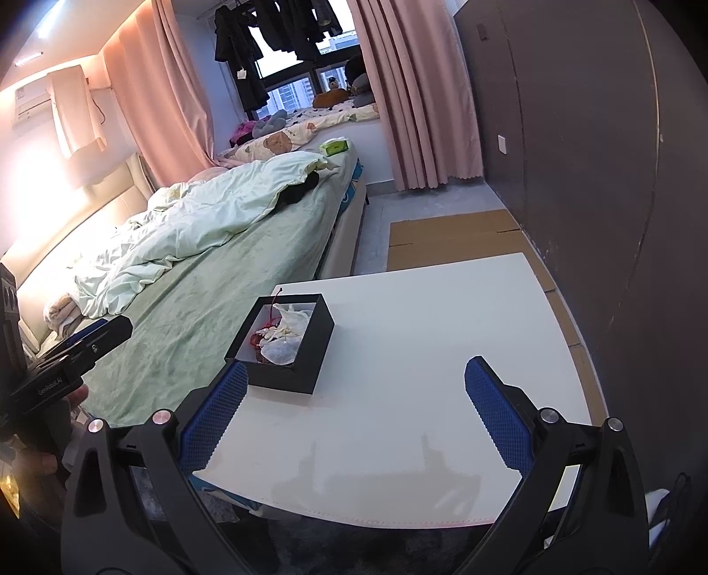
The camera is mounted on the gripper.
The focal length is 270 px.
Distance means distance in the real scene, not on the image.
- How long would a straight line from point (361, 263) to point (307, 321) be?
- 98.4 cm.
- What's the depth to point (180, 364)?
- 40.5 cm.
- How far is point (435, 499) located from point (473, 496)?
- 3.5 cm.
